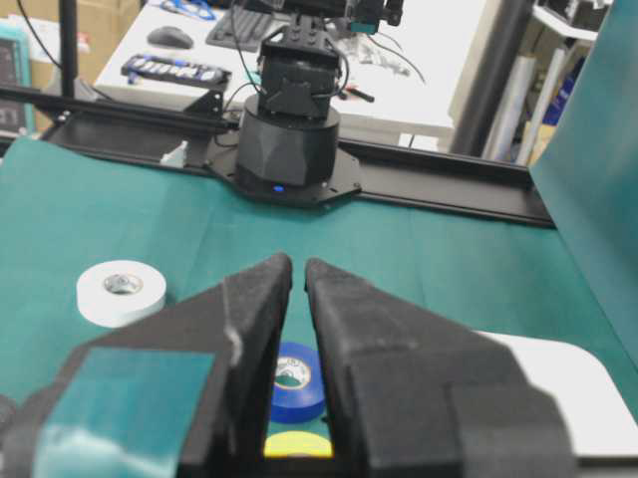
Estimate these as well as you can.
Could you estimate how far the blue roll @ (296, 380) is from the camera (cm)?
53.5 cm

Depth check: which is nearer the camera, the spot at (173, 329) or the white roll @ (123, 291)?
the spot at (173, 329)

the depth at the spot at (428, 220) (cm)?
83.0 cm

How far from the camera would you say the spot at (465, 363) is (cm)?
8.5 cm

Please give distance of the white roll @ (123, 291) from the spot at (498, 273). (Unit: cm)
41.7 cm

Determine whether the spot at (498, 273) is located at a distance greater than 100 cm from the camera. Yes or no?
no

